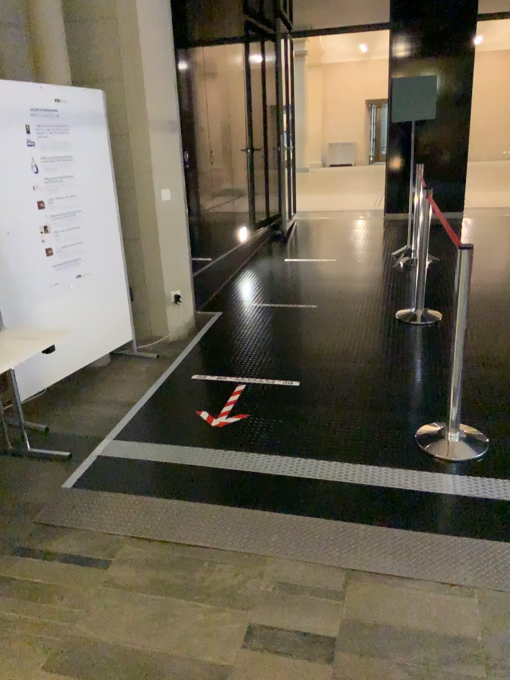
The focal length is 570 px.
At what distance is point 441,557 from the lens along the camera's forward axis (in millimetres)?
2150

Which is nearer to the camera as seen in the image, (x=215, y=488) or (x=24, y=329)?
(x=215, y=488)

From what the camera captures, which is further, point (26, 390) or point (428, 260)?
point (428, 260)

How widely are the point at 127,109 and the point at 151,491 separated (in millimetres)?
2872

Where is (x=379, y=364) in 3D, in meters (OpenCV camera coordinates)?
(0.84, 0.21, 3.76)

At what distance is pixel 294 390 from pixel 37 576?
177 cm

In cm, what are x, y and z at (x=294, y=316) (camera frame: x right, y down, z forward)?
(35, -14, 477)

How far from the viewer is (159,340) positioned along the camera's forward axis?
4734 millimetres

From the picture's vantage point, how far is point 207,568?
85.4 inches

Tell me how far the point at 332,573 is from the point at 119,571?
0.81m

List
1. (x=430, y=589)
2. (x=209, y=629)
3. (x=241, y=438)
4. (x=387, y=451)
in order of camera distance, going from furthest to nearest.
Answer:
(x=241, y=438)
(x=387, y=451)
(x=430, y=589)
(x=209, y=629)

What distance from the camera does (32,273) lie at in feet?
11.0

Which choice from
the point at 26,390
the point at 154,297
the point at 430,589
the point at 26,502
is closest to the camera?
the point at 430,589

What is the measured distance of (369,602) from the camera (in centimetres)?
197

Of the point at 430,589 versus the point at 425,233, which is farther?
the point at 425,233

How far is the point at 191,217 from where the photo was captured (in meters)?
4.87

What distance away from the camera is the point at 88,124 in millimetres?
3748

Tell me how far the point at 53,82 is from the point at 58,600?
10.2 ft

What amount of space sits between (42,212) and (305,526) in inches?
93.2

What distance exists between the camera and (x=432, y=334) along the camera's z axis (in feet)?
13.7

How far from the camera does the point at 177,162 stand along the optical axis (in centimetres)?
455

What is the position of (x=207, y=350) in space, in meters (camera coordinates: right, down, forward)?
(-0.35, 0.14, 4.26)

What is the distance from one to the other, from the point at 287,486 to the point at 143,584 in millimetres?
805
